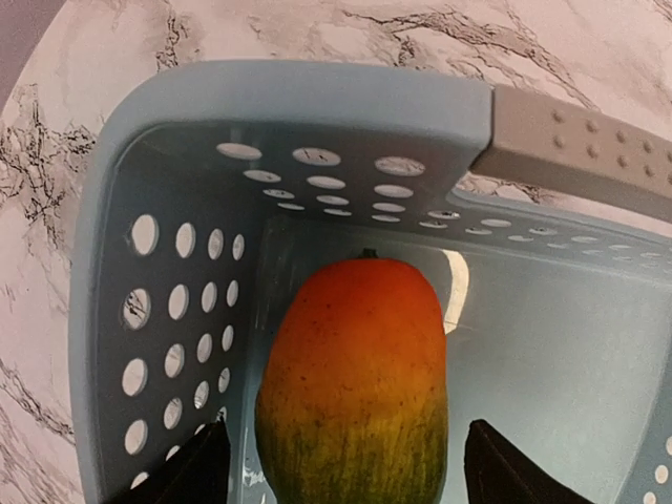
> What's the left-right and up-down distance between where the gripper is pointing and the basket located at (316, 96)?
Left: 0.2 inches, up: 3.5 inches
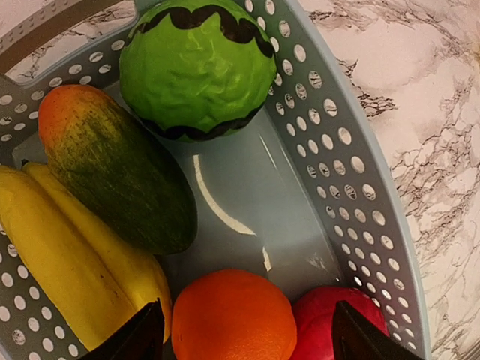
> What's the left-right and up-down distance between where the gripper is pointing and the striped green ball located at (196, 67)?
Left: 0.8 inches, up: 3.6 inches
